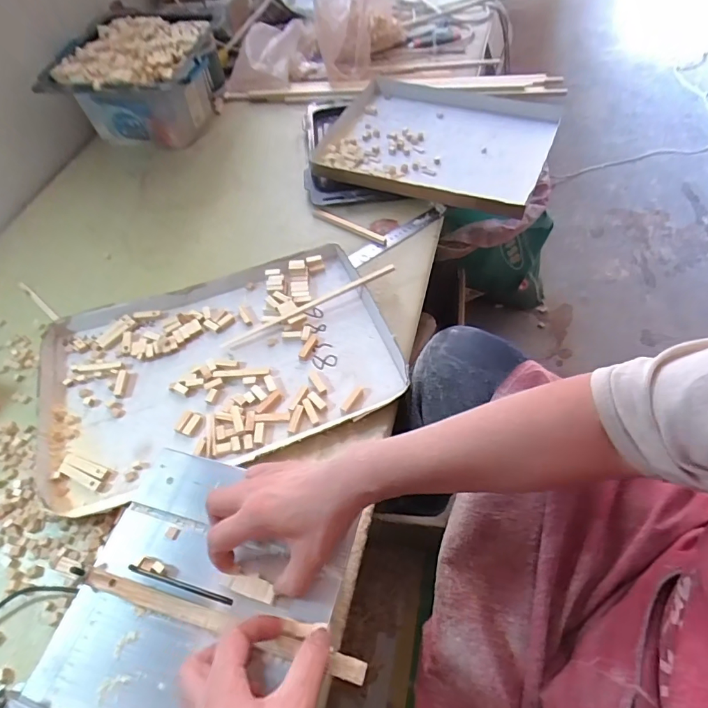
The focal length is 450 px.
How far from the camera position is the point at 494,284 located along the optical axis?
4.550 feet

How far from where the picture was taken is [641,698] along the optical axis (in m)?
0.29

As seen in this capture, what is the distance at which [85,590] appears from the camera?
404mm

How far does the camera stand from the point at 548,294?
59.28 inches

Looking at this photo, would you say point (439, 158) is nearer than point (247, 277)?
No

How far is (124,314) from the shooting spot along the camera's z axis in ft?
2.27

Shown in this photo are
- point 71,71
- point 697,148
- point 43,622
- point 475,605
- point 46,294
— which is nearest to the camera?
point 475,605

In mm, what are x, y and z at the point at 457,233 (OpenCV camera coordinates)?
(244, -283, 1067)

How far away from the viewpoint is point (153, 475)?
1.532 ft

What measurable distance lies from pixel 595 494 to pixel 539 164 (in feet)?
2.12

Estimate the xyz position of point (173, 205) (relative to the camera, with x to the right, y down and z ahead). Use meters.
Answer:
(-0.359, -0.296, 0.899)

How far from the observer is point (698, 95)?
6.861ft

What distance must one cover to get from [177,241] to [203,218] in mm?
79

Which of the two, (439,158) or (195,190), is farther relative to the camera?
(195,190)

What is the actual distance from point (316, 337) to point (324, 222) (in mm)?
263

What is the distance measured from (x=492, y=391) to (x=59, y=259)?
78.3 centimetres

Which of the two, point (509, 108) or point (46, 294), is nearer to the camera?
point (46, 294)

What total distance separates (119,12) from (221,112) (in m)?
0.29

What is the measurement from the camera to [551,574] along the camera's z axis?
39.8cm

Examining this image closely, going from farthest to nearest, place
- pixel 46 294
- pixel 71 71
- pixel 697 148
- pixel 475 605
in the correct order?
pixel 697 148 > pixel 71 71 > pixel 46 294 > pixel 475 605

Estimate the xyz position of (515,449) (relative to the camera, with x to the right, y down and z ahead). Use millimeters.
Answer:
(123, 73, 346)

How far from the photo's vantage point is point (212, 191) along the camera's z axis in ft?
3.00

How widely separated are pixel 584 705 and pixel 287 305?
0.55m
